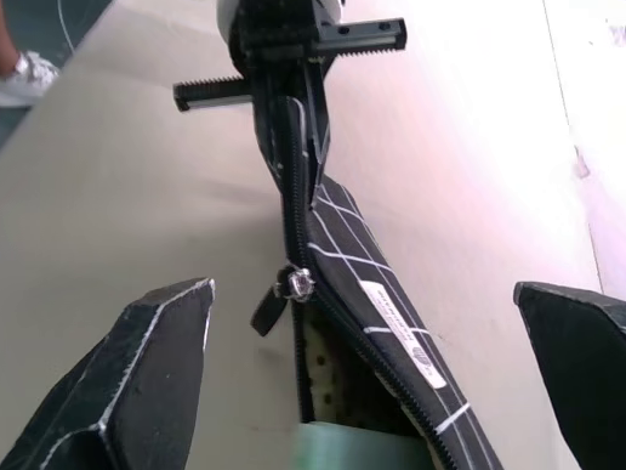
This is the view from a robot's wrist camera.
Prompt: Going by depth from the camera, is the spot at <313, 46> the nearer one relative to the black toothed zipper @ <392, 374>?
Response: nope

Prompt: The spot at <601, 304> is how far from the black toothed zipper @ <392, 374>?
Response: 7.5 cm

Prompt: Length of the straight line joining the spot at <108, 233> and the spot at <147, 441>?
Response: 20.5 cm

